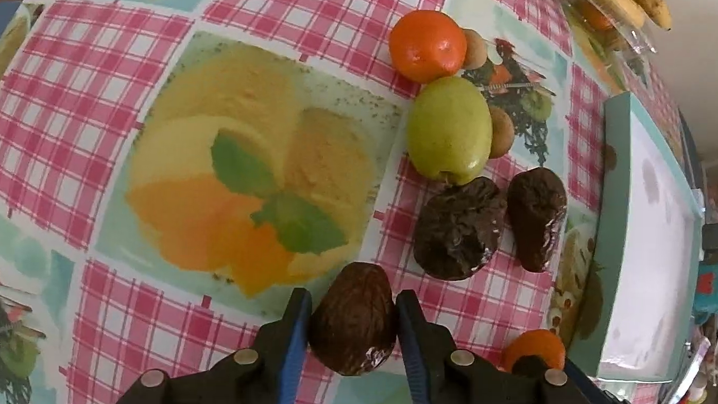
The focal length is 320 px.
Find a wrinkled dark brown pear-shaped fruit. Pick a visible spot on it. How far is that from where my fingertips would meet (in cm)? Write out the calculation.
Where the fingertips would meet: at (349, 296), depth: about 13.1 cm
Wrinkled dark brown pear-shaped fruit: at (351, 333), depth: about 10.5 cm
Forward = object depth - fingertip depth = 10.5 - 13.1 = -2.6 cm
Right of the fingertips: about 0.1 cm
Down from the fingertips: about 0.7 cm
Distance = sqrt(forward^2 + right^2 + down^2) = sqrt((-2.6)^2 + 0.1^2 + 0.7^2) = 2.7 cm
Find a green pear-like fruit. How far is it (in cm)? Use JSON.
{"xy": [448, 121], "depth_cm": 11.9}
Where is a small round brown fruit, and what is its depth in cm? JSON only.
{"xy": [503, 126], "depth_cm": 14.1}
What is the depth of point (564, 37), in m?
0.199
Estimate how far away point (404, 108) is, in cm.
15.1
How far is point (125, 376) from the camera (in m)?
0.100
